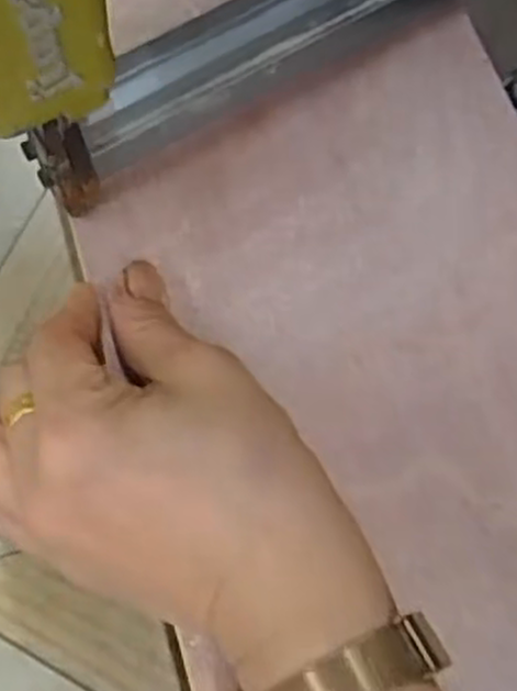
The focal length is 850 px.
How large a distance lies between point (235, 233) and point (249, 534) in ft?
0.368

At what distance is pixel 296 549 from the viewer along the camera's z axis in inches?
8.74

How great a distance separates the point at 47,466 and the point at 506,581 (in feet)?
0.467

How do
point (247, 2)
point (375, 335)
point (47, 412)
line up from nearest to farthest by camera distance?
point (47, 412) → point (247, 2) → point (375, 335)

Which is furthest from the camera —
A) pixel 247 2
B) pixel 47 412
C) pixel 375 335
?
pixel 375 335

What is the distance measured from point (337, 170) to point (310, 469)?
0.382 feet

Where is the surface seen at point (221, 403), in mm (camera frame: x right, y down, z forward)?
(-11, 14, 237)

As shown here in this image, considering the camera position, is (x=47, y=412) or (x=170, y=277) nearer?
(x=47, y=412)

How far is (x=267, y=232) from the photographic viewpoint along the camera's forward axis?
29.6 cm

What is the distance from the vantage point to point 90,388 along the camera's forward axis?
0.230 meters

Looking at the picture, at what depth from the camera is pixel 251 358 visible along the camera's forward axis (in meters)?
0.287

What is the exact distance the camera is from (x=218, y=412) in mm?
234

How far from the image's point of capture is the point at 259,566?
0.721ft

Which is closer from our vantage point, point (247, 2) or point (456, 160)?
point (247, 2)

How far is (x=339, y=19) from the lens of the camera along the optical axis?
274 millimetres

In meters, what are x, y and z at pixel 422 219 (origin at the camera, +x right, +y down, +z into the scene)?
(0.056, -0.045, 0.301)

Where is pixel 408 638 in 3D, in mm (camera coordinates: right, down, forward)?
(34, 67, 224)

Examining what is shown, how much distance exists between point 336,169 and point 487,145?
0.054 metres

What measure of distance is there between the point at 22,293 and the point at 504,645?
0.227 metres

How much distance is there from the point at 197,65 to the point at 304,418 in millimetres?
118

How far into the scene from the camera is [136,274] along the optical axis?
27.8 centimetres

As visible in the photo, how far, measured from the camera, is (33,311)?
374mm
